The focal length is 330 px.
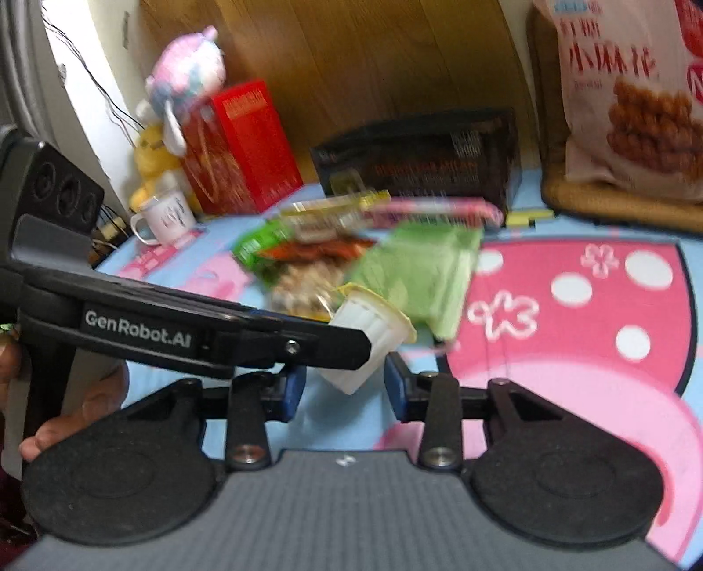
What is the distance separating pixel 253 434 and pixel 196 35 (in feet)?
1.979

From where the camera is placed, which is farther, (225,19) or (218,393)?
(225,19)

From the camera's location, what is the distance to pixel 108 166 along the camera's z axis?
66.7 cm

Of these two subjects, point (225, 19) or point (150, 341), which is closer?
point (150, 341)

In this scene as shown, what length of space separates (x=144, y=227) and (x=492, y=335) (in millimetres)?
598

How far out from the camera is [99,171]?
26.46 inches

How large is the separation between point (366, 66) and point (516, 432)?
43.7 centimetres

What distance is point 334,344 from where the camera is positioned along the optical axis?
0.405 feet

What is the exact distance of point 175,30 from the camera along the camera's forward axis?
433 millimetres

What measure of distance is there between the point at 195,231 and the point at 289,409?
506 millimetres

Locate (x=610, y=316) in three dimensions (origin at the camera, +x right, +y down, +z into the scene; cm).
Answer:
(15.1, 1.9, 13.9)

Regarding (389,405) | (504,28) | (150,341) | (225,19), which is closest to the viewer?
(150,341)

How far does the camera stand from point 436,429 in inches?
2.63

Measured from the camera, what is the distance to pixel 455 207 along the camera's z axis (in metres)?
0.251

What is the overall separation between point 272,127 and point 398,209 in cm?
28.5

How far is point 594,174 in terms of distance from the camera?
0.242 metres

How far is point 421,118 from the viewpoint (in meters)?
0.357

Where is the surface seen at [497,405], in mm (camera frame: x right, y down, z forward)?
(40, 32, 75)

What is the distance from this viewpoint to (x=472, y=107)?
1.111ft

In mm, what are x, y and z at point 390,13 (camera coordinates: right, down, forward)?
(55, -321, 288)

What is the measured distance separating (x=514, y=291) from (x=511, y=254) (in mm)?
43

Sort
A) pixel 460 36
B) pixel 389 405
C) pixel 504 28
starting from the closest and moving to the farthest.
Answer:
pixel 389 405
pixel 504 28
pixel 460 36
